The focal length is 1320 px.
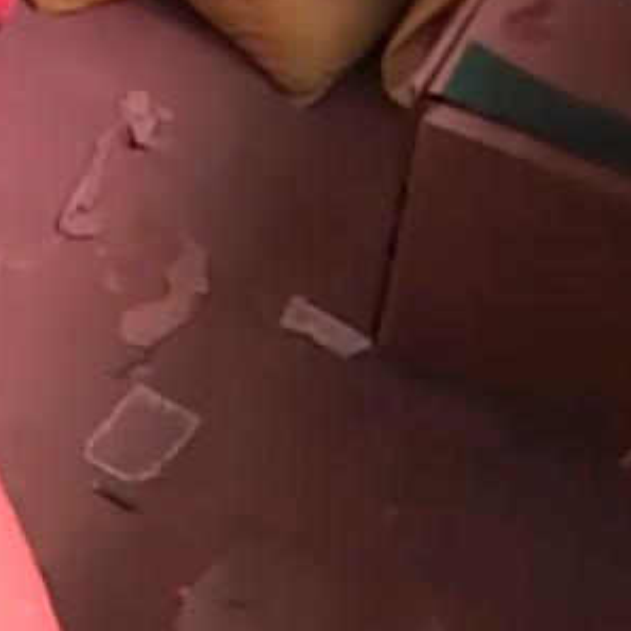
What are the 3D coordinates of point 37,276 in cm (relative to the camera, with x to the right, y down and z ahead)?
(-21.8, -3.1, 102.7)

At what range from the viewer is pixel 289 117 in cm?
114.8

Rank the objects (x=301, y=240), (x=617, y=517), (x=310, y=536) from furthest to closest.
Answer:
(x=301, y=240), (x=310, y=536), (x=617, y=517)

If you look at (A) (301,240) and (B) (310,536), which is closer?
(B) (310,536)

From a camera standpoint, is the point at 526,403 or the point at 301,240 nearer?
the point at 526,403

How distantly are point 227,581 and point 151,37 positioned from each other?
60.3 centimetres

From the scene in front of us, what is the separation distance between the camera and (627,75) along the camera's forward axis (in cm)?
86.4

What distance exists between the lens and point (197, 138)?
114.1 centimetres

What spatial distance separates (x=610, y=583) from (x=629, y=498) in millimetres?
55

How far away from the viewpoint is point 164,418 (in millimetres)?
956

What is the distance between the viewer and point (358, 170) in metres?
1.07

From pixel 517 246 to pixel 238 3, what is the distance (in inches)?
17.40

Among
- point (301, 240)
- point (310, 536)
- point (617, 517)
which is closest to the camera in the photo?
point (617, 517)

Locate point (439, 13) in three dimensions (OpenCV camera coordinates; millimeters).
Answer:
(100, -245, 1067)

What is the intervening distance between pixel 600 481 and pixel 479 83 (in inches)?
10.70

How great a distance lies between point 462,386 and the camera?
960 mm

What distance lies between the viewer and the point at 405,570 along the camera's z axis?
0.91 metres

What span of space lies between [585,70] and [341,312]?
0.27m

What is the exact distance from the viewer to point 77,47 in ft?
3.84

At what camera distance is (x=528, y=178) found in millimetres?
814

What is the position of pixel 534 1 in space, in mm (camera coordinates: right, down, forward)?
(146, -210, 880)

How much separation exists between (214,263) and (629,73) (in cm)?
36.8
